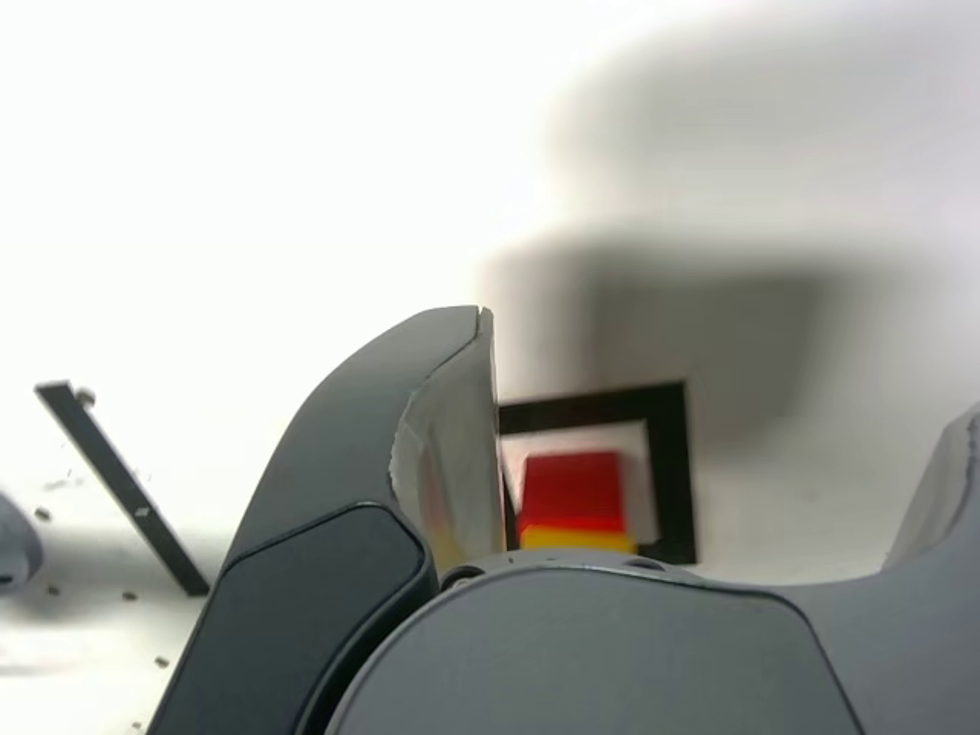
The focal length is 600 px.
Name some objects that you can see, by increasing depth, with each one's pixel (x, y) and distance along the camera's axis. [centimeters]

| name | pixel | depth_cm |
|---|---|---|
| red and yellow block | [568, 499] | 23.5 |
| black square frame | [662, 409] | 24.0 |
| black metal strip | [86, 435] | 28.8 |

